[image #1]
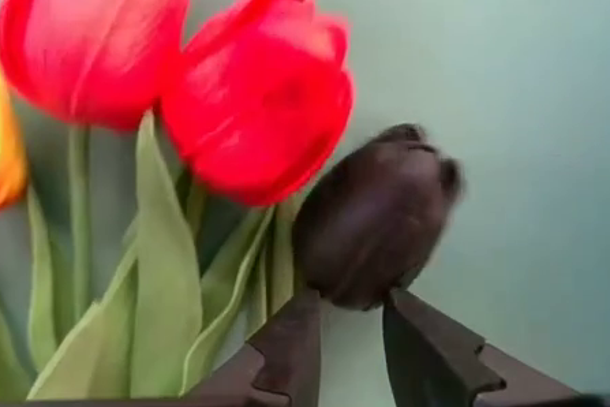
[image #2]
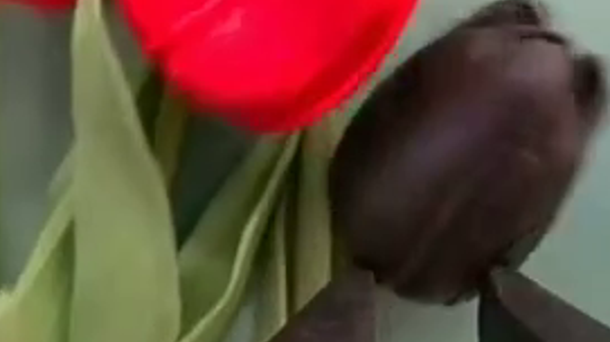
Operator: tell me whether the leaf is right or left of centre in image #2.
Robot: Left
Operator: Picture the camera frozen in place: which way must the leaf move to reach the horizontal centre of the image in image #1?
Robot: Right
